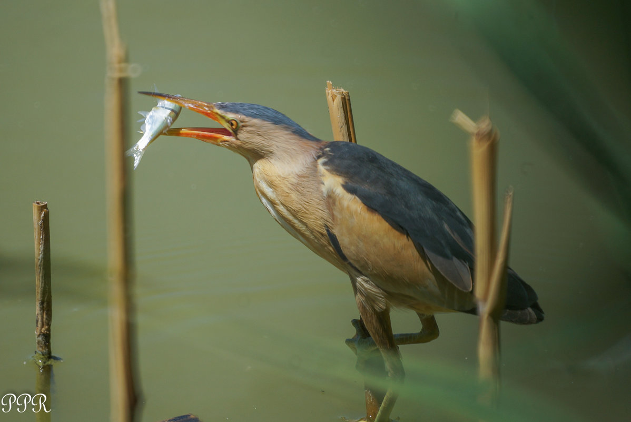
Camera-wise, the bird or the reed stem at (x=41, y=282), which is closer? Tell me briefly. That's the bird.
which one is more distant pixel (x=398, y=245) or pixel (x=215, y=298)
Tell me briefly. That would be pixel (x=215, y=298).
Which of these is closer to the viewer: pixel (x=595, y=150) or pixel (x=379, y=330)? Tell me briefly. Should be pixel (x=595, y=150).
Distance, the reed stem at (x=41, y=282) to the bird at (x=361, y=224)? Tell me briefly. My estimate is 9.9 inches.
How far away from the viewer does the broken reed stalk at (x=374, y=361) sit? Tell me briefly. It's 22.2 inches away.
